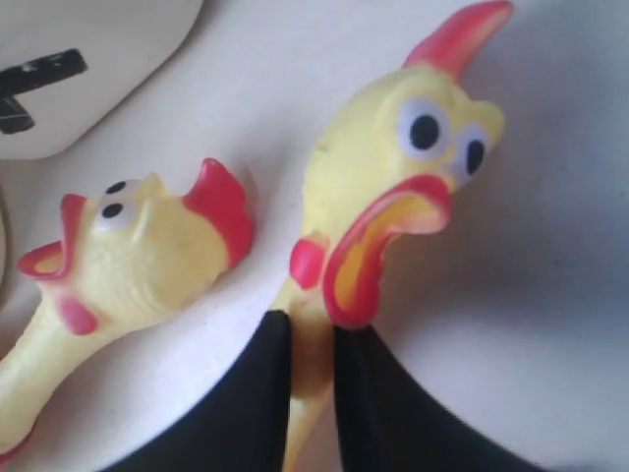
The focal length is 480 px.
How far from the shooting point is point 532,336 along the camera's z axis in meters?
0.127

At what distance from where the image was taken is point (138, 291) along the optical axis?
155 millimetres

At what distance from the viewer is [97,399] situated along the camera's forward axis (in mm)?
224

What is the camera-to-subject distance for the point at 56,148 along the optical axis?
0.219 metres

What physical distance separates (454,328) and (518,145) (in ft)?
0.175

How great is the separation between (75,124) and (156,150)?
1.47 inches

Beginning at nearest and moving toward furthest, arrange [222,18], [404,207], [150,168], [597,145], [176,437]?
[176,437], [404,207], [597,145], [222,18], [150,168]

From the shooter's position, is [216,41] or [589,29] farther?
[216,41]

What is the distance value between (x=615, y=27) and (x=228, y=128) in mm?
122

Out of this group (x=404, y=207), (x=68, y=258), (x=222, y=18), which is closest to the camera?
(x=404, y=207)

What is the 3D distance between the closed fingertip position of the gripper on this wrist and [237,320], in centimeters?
6.6

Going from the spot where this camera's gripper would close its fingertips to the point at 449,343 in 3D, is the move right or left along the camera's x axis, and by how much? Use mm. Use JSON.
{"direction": "right", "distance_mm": 39}

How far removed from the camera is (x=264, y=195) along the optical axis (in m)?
0.171

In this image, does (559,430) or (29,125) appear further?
(29,125)

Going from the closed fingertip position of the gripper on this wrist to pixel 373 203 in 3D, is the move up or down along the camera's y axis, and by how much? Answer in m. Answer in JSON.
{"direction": "up", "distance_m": 0.034}

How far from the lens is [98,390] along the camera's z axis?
22.3 cm

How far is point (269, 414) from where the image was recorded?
0.074 meters

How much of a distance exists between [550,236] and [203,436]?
98 mm

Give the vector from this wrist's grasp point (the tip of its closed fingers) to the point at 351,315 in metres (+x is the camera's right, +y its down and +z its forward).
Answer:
(0.009, -0.011, -0.019)

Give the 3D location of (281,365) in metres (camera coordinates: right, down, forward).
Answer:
(-0.006, 0.028, 0.091)

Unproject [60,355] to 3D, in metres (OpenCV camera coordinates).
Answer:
(-0.092, 0.051, 0.177)

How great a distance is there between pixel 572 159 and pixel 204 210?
10.7 centimetres

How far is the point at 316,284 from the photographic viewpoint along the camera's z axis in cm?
10.3

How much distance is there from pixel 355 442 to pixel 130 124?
0.559ft

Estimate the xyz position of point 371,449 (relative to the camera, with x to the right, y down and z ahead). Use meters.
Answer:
(0.008, 0.031, 0.064)

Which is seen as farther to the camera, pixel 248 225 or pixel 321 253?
pixel 248 225

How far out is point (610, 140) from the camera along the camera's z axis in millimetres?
117
